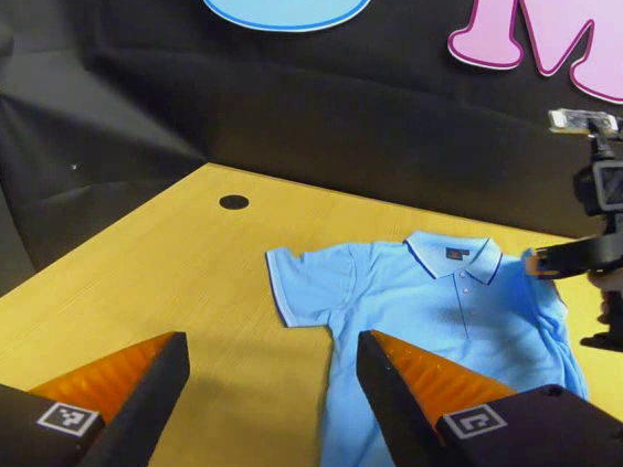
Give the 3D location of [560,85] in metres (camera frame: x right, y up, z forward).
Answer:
(0.387, 0.230, 0.397)

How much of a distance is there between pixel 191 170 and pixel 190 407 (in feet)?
1.930

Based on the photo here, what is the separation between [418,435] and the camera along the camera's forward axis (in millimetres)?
83

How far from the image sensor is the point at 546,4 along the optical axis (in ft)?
1.036

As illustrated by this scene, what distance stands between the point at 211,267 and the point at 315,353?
19.3 centimetres

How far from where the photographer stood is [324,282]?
0.466 m

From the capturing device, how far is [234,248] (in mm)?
498

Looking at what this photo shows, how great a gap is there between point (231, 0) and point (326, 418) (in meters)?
0.616

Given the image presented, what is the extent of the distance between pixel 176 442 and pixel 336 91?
555mm

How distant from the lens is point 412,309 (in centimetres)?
42.6

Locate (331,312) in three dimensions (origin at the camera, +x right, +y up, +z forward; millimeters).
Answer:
(24, -106, 410)

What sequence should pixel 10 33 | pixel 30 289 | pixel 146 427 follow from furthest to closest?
1. pixel 10 33
2. pixel 30 289
3. pixel 146 427

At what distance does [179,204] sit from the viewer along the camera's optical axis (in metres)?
0.589

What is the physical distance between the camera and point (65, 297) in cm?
35.5

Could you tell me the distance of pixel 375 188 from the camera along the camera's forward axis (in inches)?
26.07

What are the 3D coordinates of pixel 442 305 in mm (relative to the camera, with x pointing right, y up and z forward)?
(169, -110, 436)

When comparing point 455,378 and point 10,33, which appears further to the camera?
point 10,33

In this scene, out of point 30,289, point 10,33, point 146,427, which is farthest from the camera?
point 10,33

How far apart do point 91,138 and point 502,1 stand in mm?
780

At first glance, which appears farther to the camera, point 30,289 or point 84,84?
point 84,84

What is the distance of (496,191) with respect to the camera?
1.894 feet

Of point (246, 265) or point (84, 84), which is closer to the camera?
point (246, 265)

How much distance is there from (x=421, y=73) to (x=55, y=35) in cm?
69.1
